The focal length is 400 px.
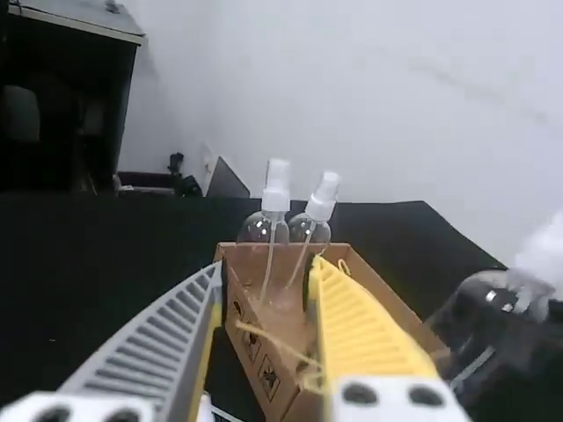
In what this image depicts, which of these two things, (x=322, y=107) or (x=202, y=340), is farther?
(x=322, y=107)

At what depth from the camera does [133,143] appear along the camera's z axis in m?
1.554

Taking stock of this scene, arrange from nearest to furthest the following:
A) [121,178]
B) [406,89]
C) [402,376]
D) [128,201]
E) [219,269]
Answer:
[402,376] → [219,269] → [128,201] → [406,89] → [121,178]

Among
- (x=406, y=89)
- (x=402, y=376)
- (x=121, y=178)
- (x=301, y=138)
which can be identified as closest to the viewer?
(x=402, y=376)

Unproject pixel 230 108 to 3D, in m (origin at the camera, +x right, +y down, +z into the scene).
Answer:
(-0.133, -0.319, 1.315)

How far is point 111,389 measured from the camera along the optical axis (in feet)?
0.254

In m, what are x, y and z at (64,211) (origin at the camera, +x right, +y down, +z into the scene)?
(-0.215, 0.006, 0.420)

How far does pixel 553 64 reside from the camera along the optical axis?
1.897ft

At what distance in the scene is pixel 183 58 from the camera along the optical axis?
1.441m

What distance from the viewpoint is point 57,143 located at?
3.381 ft

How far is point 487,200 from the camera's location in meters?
0.668

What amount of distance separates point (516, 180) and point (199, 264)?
0.519 m

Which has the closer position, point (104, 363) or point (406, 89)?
point (104, 363)

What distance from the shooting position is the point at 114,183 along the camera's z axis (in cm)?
148.6

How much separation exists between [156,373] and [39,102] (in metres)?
1.093

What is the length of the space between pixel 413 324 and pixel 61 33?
1.364 meters

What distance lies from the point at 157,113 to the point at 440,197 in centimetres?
112.2

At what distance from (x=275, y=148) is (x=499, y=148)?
1.978 ft

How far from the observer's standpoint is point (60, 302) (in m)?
0.318

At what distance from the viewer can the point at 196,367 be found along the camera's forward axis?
9.6cm

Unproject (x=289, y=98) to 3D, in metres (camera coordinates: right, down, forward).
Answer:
(0.052, -0.285, 1.069)

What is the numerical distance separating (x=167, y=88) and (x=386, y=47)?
0.918m
